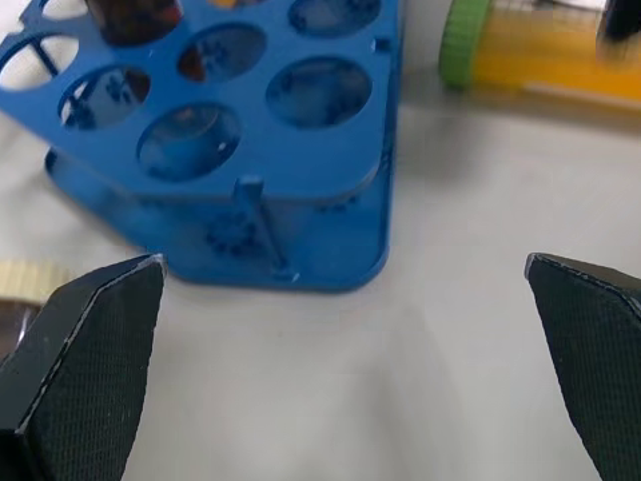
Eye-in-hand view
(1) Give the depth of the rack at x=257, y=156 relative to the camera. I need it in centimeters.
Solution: 13.0 centimeters
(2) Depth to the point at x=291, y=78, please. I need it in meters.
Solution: 0.156 meters
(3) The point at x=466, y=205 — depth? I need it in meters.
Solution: 0.168 meters
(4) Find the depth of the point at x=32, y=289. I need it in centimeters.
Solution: 14.0 centimeters
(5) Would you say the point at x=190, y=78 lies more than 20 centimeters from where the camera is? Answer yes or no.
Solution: No
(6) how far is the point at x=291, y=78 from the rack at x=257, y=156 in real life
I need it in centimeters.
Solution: 3.9 centimeters
